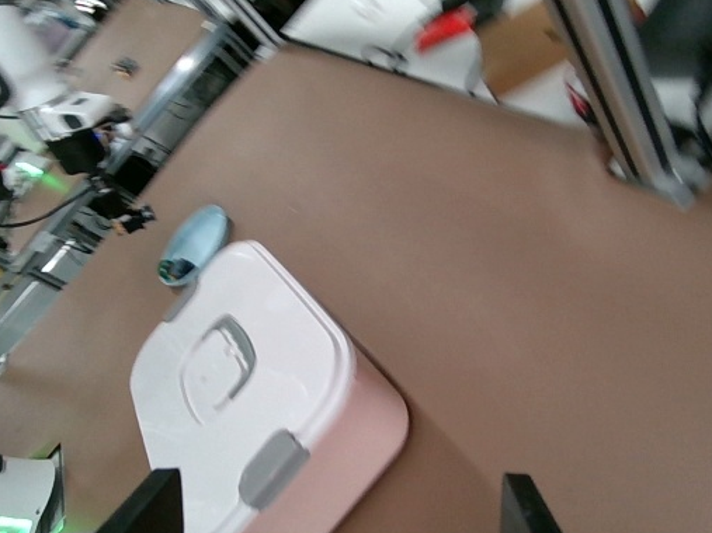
box pixel = (x=231, y=417)
